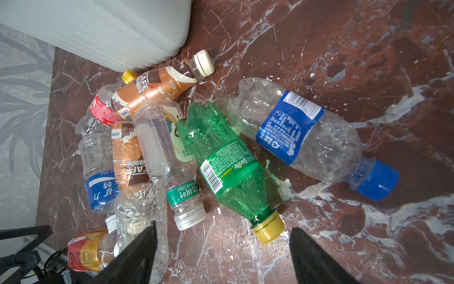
If the image were flipped so that left becomes right, which side of the yellow cap near <268, 230> would the blue cap near <379, 184> be on, left or right?
A) left
B) right
-> A) left
Sorting the blue cap near <379, 184> and the green bottle near <230, 169> by pixel x in descending order, which comes first, the green bottle near <230, 169> or the blue cap near <379, 184>?
A) the green bottle
B) the blue cap
-> B) the blue cap
If objects in the photo were listed from top to bottom, which of the blue cap near <379, 184> or the yellow cap near <268, 230> would come later?
A) the blue cap
B) the yellow cap
-> B) the yellow cap
